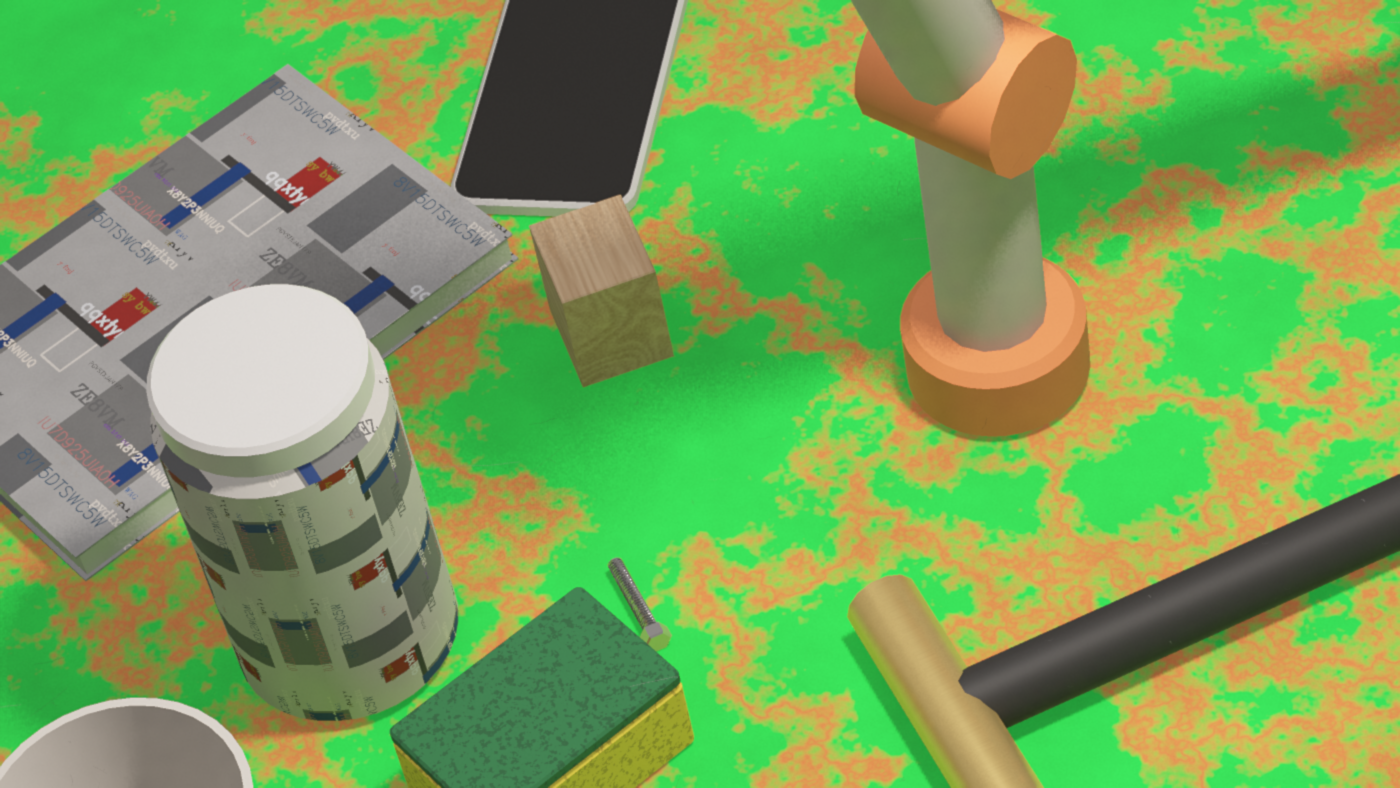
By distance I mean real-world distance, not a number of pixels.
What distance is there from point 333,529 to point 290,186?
0.902 feet

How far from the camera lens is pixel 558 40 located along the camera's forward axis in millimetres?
1510

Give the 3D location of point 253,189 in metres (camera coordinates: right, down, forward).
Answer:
(-0.178, -0.082, 1.469)

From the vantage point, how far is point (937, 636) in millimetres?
1268

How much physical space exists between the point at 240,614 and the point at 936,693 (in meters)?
0.241

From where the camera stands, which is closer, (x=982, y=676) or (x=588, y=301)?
(x=982, y=676)

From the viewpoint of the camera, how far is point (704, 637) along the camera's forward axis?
4.304 feet

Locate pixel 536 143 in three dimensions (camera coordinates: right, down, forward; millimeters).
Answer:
(-65, -100, 1473)

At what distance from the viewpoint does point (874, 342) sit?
139.1cm

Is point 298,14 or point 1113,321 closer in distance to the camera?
point 1113,321

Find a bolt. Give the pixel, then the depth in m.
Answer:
[639,607], 1.315 m

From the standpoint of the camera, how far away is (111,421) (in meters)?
1.398

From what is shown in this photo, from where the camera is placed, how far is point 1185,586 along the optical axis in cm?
126.6

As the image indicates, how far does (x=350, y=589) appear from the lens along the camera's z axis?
4.105 ft

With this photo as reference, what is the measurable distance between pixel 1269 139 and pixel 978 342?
0.176 meters

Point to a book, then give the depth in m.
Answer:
[187, 249], 1.452 m

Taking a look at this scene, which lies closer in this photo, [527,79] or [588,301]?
[588,301]

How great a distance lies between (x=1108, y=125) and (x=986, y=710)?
301mm

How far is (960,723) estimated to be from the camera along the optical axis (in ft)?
4.069
